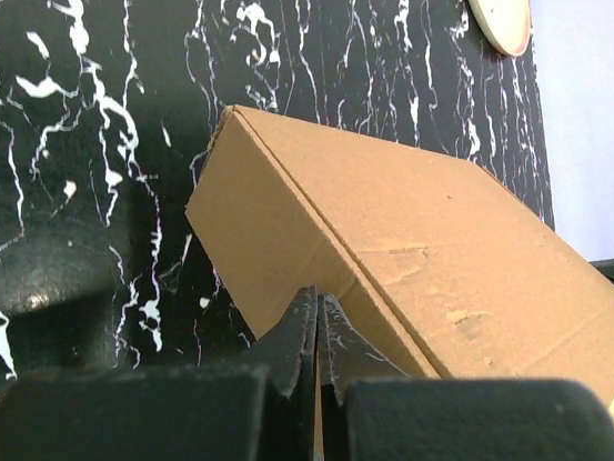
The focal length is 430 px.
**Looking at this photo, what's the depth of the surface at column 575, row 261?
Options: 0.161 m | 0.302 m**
0.302 m

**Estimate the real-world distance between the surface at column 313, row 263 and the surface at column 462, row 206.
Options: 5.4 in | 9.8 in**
5.4 in

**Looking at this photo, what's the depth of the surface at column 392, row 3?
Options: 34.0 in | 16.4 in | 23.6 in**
16.4 in

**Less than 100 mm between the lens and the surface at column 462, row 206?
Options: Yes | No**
No

